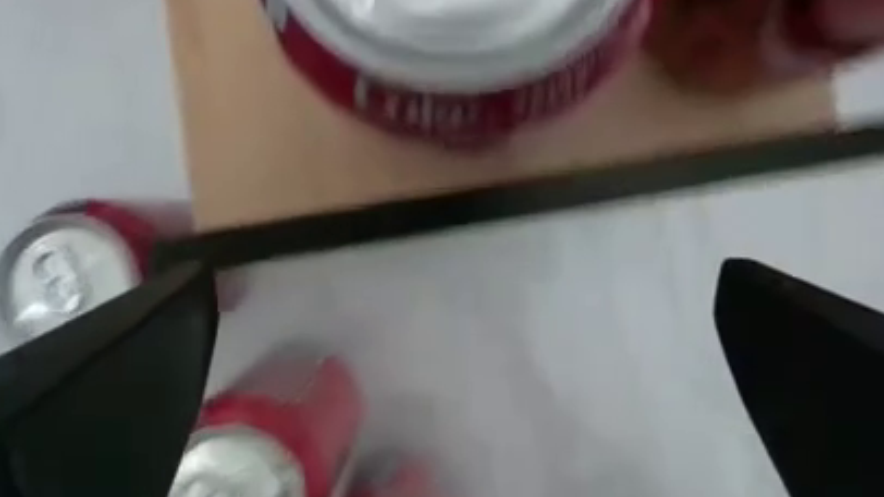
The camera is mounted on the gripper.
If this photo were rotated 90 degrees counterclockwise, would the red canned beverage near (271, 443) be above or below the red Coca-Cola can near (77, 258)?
Above
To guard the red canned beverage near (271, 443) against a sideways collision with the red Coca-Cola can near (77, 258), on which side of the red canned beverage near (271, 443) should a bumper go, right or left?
Left
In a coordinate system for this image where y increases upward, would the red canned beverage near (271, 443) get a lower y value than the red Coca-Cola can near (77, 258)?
Yes
